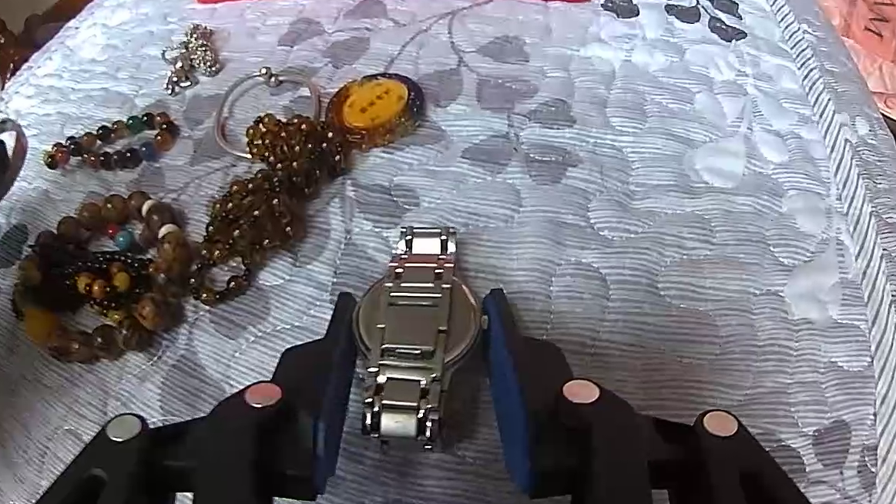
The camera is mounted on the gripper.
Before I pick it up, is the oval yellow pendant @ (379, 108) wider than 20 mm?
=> yep
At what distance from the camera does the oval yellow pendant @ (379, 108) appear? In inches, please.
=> approx. 6.8 in
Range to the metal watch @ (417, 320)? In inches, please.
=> approx. 4.2 in
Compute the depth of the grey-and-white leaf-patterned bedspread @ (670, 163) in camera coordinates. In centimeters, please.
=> approx. 15.0 cm
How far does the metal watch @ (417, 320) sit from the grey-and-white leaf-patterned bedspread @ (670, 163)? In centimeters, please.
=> approx. 10.6 cm
